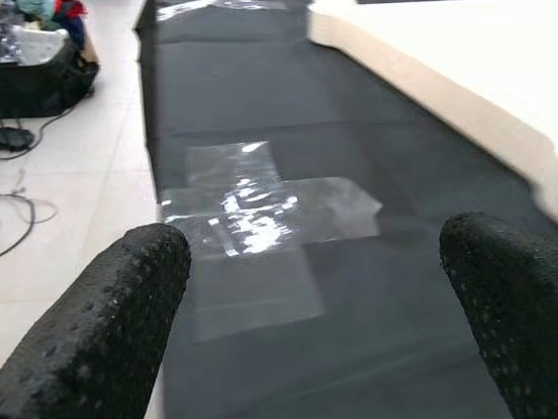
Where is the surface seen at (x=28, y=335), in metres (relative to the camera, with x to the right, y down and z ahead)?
(-0.038, 0.019, 0.063)

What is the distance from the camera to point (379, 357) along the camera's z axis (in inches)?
6.74

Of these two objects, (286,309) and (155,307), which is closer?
(155,307)

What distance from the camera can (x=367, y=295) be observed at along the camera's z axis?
0.196 m

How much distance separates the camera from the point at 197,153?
286 millimetres

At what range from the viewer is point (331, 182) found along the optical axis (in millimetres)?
266

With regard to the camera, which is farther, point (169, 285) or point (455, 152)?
point (455, 152)

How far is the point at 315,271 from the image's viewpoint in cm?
20.7

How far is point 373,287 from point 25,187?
1.414 m

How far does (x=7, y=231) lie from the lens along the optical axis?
1178 mm

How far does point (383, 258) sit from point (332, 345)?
2.42 inches

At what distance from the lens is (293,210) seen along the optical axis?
0.243 m

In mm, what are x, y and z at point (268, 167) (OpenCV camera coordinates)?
(-7, -28, 275)

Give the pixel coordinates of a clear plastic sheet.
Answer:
(265,205)

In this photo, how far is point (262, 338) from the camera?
17.7 cm

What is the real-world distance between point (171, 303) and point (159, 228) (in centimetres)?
1.7

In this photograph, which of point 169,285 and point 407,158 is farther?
point 407,158

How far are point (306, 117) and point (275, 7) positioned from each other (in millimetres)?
309
